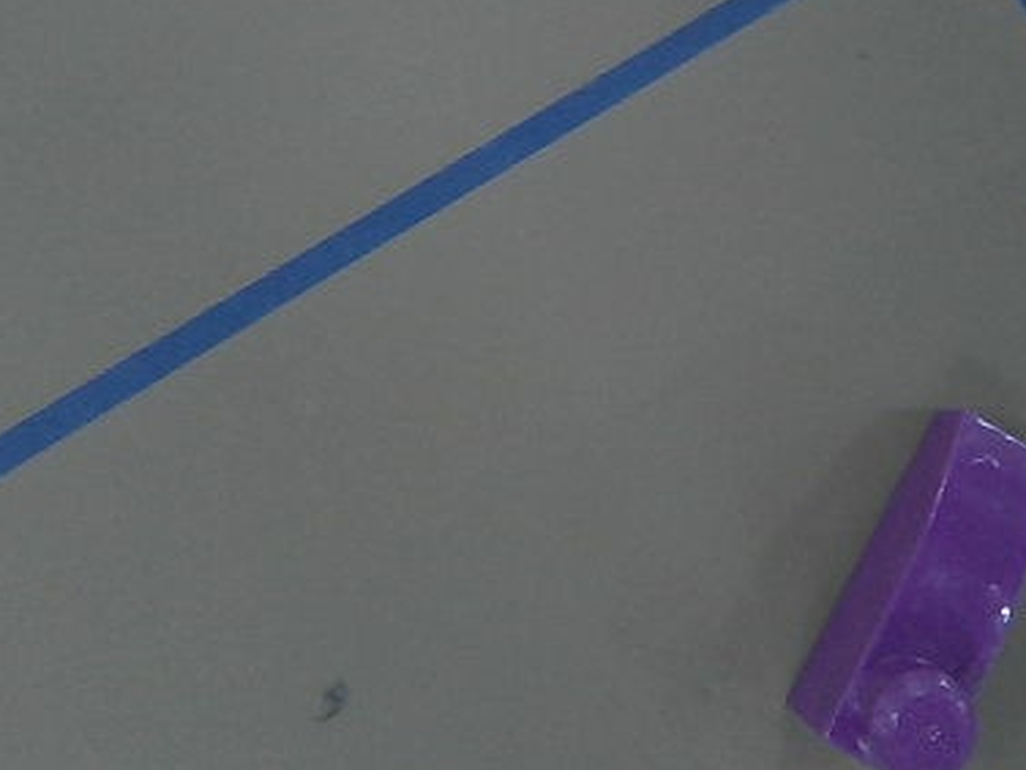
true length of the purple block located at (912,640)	102 mm
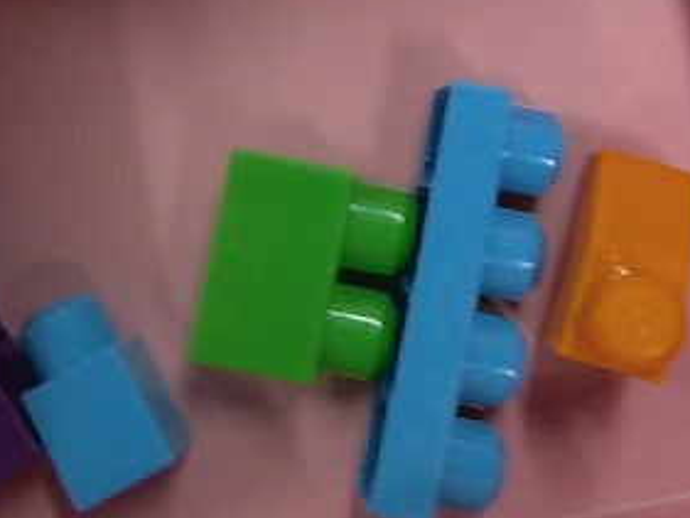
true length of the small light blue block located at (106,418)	57 mm
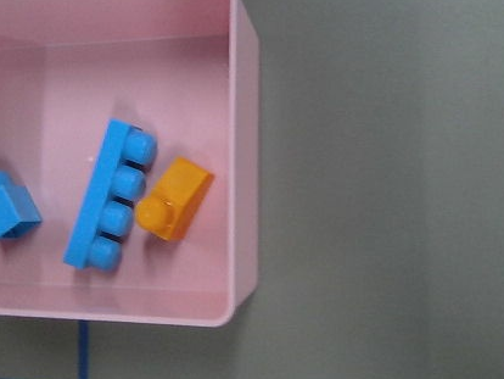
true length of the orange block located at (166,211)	65 mm
